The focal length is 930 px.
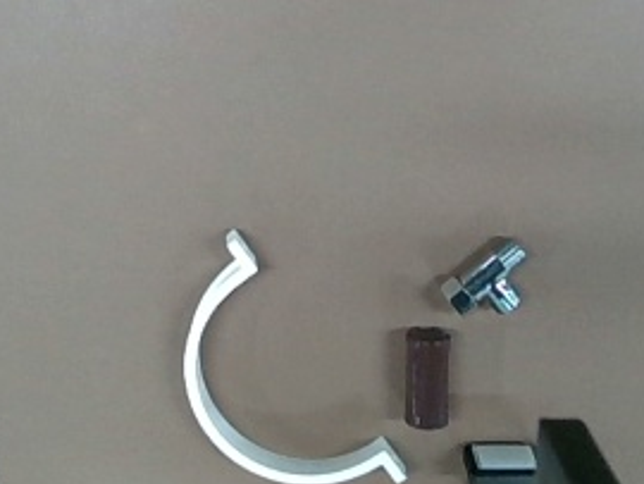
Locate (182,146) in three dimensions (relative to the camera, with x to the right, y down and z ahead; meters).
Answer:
(-0.091, -0.063, 0.599)

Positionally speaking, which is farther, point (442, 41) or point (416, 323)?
point (416, 323)

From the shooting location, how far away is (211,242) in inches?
24.22

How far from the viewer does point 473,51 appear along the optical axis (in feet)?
1.936

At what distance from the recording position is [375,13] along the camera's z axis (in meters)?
0.582

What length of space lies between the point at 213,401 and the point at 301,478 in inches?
3.03

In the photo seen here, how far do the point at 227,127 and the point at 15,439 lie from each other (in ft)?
0.843

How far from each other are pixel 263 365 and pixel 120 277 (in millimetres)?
112

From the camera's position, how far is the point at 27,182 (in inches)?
23.69

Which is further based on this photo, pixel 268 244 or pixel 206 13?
pixel 268 244

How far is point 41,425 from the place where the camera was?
641mm

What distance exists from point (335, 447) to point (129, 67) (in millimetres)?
290

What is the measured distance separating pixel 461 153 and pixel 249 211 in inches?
5.68

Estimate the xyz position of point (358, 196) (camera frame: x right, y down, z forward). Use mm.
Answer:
(24, -31, 611)

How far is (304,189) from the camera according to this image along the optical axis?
60.9cm

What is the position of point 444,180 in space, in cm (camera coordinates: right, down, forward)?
(8.1, -4.2, 61.0)

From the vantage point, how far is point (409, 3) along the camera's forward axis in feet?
1.908

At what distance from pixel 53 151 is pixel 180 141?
0.270 ft

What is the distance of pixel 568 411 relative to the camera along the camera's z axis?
651mm

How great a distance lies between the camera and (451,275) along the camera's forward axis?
0.626 m
